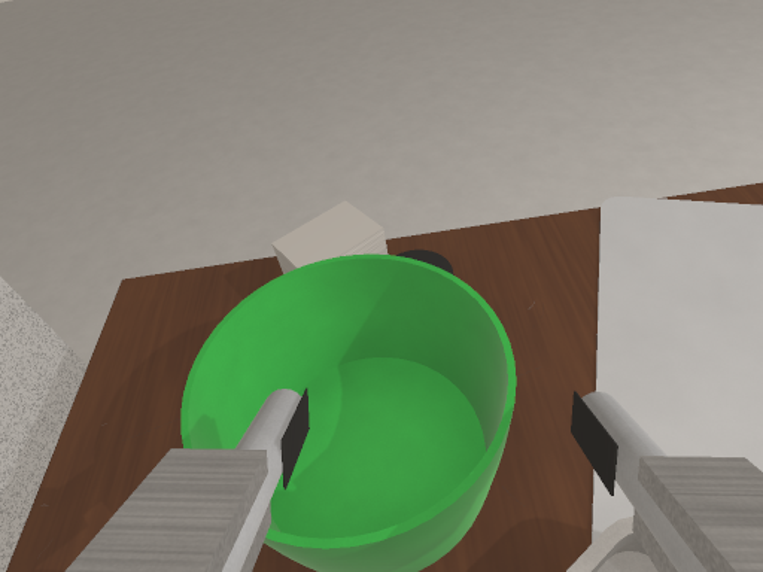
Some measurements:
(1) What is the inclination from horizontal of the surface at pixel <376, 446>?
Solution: 0 degrees
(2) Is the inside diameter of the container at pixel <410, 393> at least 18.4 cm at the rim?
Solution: no
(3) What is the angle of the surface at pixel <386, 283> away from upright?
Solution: 4 degrees
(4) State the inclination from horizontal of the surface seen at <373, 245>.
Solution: 89 degrees
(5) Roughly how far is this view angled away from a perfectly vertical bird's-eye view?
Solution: 44 degrees
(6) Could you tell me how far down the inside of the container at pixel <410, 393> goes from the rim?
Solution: 7.1 cm
